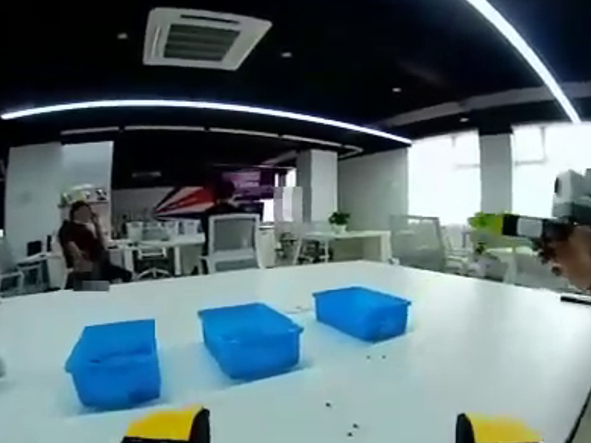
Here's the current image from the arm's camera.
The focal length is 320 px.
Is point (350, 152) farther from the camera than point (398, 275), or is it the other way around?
point (350, 152)
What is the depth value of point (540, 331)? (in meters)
0.44 m
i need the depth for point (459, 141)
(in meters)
4.61 m
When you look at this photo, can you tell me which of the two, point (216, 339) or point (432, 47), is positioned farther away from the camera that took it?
point (432, 47)
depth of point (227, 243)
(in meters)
2.63 m
